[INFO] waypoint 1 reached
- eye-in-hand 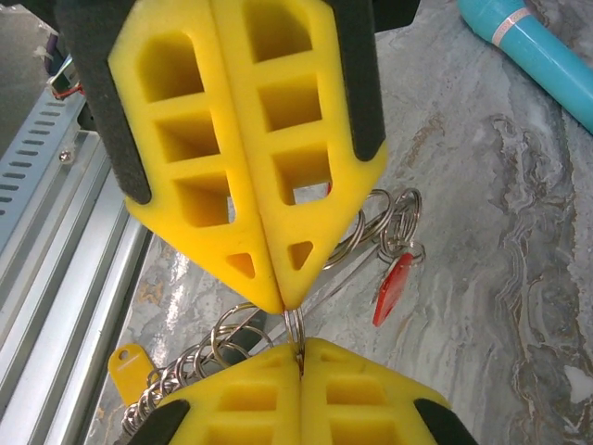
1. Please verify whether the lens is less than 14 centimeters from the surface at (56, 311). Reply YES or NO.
NO
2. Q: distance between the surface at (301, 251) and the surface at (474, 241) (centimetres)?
I get 23.5 centimeters.
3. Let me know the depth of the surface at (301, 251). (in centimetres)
7.3 centimeters.
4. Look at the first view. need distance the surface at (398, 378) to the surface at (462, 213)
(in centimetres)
They're about 23.8 centimeters apart.
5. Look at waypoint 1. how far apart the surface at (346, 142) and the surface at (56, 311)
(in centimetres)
25.1 centimeters
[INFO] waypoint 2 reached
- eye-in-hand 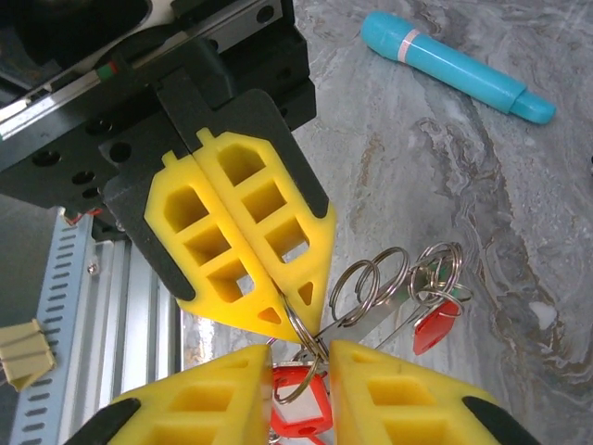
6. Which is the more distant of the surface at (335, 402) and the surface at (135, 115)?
The surface at (135, 115) is further away.
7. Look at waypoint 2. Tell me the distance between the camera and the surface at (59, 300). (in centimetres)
The surface at (59, 300) sits about 34.0 centimeters away.
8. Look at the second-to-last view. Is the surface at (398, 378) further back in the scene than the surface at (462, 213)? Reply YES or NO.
NO
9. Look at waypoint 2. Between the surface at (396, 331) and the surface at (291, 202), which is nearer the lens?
The surface at (291, 202), by the look of it.
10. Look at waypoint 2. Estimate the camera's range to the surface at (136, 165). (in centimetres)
The surface at (136, 165) sits about 9.9 centimeters away.
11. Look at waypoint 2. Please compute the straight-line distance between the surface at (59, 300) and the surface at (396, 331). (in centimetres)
30.8 centimeters or so.
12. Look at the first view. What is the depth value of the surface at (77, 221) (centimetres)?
I'd estimate 26.6 centimeters.
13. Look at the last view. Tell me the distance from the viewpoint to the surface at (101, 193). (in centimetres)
12.3 centimeters from the camera.
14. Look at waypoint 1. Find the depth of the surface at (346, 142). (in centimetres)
Estimated at 6.4 centimeters.
